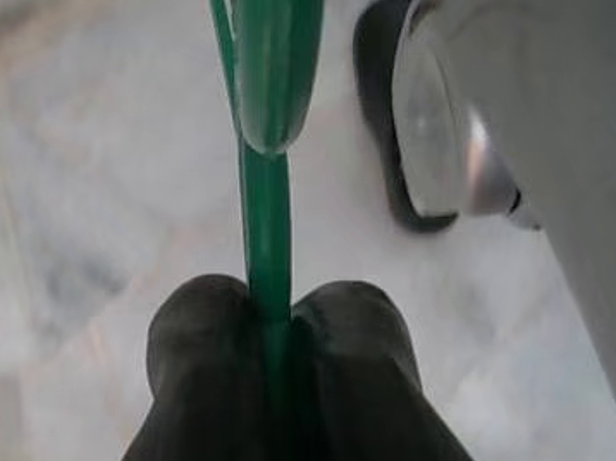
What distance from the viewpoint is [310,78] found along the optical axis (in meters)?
0.076

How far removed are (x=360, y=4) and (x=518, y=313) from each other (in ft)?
0.950

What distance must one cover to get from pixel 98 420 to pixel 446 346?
324 millimetres

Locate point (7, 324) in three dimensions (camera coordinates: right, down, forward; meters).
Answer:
(-0.272, 0.085, 0.598)

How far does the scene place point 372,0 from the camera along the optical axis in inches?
22.09

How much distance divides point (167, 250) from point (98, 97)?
0.140 metres

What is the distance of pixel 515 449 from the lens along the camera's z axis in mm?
638

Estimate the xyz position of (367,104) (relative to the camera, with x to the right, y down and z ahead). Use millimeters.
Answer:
(47, -100, 573)

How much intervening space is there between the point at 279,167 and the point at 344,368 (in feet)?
0.085

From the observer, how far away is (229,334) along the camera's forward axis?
8.4cm

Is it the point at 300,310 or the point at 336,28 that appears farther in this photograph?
the point at 336,28

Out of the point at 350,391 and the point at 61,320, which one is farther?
the point at 61,320

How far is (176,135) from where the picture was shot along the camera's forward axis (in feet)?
1.878

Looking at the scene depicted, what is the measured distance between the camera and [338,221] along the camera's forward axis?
0.593 metres

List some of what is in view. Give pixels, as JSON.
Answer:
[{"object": "green hanger", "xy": [262, 14]}]

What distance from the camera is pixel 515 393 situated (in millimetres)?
630

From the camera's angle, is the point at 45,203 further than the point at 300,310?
Yes

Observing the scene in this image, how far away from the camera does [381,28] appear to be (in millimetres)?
560
